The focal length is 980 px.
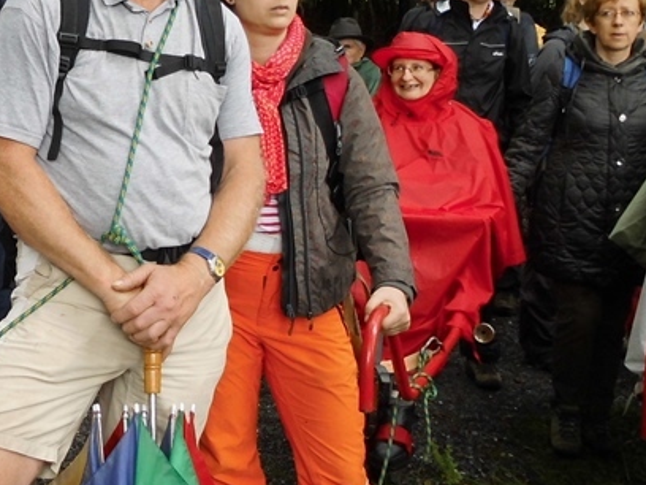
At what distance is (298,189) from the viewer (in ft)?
9.95

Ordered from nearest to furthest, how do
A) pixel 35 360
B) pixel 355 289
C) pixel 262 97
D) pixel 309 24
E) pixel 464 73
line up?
pixel 35 360 → pixel 262 97 → pixel 355 289 → pixel 464 73 → pixel 309 24

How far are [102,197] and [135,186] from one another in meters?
0.09

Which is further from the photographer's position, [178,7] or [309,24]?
[309,24]

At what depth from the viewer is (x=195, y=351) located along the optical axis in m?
2.58

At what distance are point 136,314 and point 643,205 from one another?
205 centimetres

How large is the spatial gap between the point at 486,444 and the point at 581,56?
1.84m

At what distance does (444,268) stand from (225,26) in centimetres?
188

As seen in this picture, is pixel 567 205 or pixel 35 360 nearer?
pixel 35 360

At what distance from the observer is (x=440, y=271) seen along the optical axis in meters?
4.17

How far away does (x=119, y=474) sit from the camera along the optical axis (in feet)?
7.08

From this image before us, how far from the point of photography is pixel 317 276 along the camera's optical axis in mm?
3012

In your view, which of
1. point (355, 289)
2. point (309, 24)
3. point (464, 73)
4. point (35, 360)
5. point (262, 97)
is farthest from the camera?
point (309, 24)

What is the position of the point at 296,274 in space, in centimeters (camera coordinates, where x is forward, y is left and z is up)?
(299, 8, -10)

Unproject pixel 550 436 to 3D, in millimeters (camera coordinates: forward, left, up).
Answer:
(4677, -1059, -903)

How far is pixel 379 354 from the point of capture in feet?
10.1

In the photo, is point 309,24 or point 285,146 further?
point 309,24

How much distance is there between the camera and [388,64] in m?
4.46

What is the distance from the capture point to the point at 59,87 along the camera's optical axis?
2.32m

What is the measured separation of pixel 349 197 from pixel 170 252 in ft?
2.79

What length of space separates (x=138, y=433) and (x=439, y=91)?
2629 mm

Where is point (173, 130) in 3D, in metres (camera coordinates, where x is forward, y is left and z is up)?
(2.44, 0.37, 0.28)

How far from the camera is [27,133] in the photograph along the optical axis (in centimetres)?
228
